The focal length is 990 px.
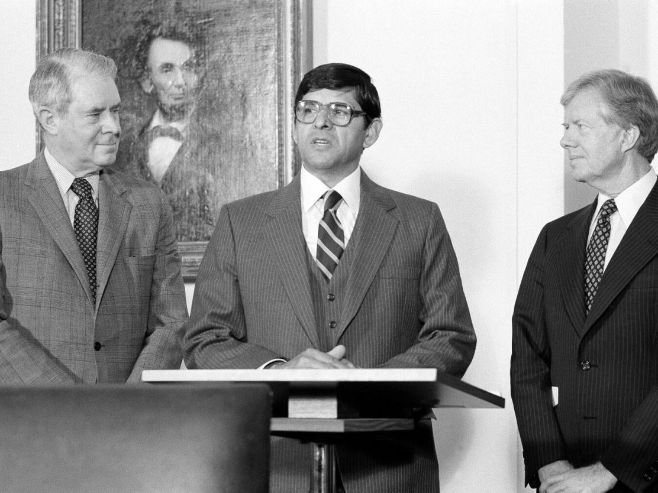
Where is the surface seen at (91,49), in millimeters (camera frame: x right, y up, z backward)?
(-1029, 854, -4291)

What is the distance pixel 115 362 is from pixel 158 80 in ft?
5.05

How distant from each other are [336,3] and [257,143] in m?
0.67

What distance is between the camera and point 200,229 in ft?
13.4

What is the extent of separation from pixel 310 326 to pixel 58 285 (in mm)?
922

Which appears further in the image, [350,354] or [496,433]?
[496,433]

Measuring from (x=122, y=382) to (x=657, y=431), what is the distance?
1.55 meters

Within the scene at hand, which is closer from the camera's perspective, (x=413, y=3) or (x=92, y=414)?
(x=92, y=414)

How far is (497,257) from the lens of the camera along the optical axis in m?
3.84

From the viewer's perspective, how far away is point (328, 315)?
8.54 ft

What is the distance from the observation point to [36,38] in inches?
170

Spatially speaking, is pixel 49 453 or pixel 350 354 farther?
pixel 350 354

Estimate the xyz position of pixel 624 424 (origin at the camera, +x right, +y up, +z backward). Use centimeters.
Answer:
(80, -48, -270)

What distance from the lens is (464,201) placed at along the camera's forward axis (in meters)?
3.88

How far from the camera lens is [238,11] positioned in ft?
13.5

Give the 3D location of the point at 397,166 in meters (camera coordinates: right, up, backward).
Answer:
(0.27, 0.32, -3.96)

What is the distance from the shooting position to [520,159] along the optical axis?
12.5 feet

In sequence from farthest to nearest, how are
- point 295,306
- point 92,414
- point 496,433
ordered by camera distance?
point 496,433 > point 295,306 > point 92,414

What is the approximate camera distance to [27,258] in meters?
3.03

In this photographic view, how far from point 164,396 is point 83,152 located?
2.03m

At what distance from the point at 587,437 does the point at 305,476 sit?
2.69ft

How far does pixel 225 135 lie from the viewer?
4076 millimetres

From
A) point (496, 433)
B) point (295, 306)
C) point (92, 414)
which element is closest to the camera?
point (92, 414)
